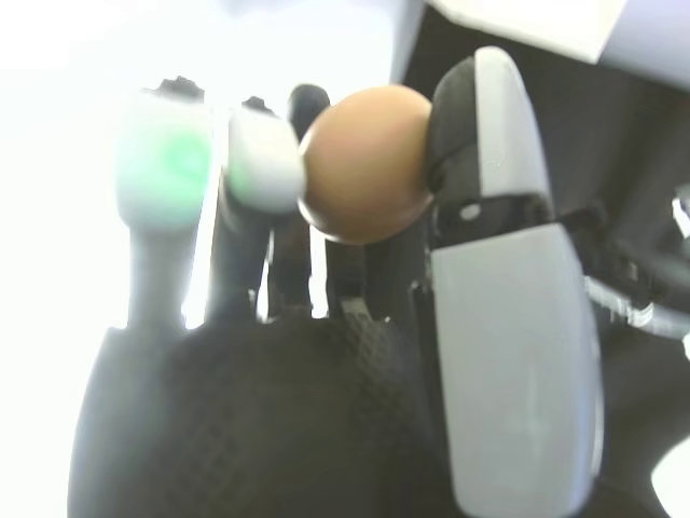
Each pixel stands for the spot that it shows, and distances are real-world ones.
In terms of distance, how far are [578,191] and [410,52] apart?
1.409 ft

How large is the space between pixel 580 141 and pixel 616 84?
108 mm

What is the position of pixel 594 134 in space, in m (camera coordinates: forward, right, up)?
(0.628, 0.472, 0.274)

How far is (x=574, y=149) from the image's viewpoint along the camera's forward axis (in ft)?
2.14

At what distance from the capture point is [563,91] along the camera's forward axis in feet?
2.06

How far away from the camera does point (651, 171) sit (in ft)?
1.99

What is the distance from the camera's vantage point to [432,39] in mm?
630

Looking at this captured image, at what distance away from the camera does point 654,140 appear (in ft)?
1.93

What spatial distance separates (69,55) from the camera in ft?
1.04

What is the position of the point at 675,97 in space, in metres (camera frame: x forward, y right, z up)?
(0.549, 0.566, 0.311)

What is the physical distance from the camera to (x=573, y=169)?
0.66 meters

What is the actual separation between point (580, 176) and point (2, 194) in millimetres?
890

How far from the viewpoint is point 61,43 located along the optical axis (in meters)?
0.31

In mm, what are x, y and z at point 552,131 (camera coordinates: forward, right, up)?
(656, 405, 289)

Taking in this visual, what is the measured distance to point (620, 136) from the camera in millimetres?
611

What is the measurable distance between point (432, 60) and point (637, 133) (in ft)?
1.32
